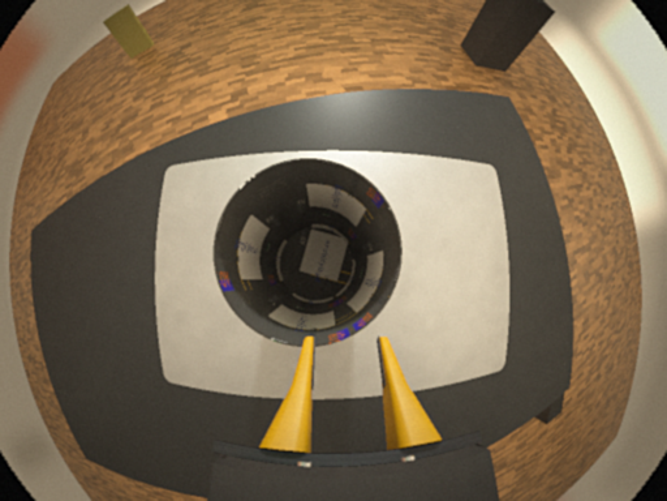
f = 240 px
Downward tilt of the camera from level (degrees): 84
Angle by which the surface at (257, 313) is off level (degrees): 89
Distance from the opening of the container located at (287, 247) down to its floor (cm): 20
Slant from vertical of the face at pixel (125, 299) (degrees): 90
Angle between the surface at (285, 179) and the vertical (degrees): 1
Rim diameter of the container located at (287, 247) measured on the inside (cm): 13
